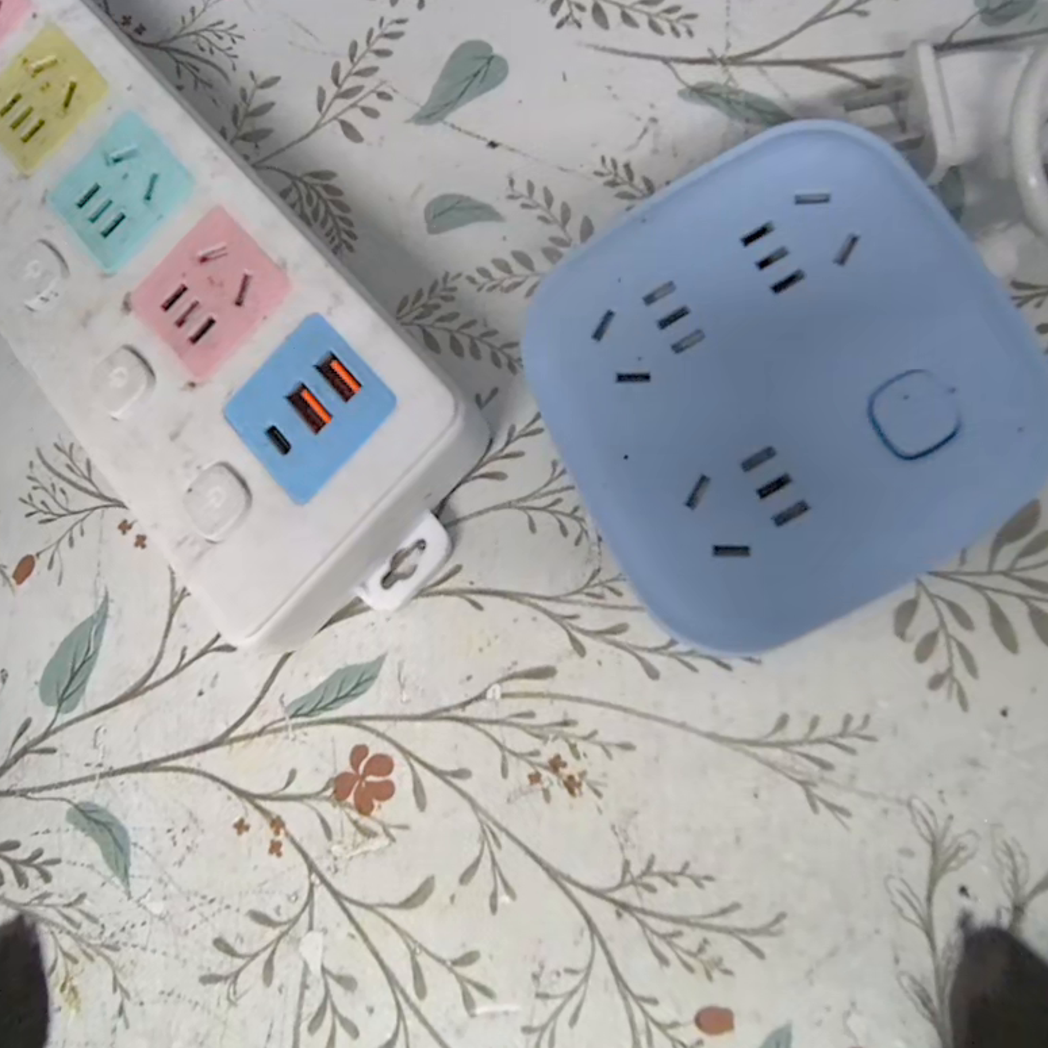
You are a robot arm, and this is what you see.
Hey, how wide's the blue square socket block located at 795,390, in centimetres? Looks like 9.8 cm.
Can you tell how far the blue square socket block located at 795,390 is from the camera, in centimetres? Roughly 19.5 cm from the viewpoint.
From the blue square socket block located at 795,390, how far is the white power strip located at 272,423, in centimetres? ~12.2 cm
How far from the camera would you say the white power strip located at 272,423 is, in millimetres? It's about 221 mm away.
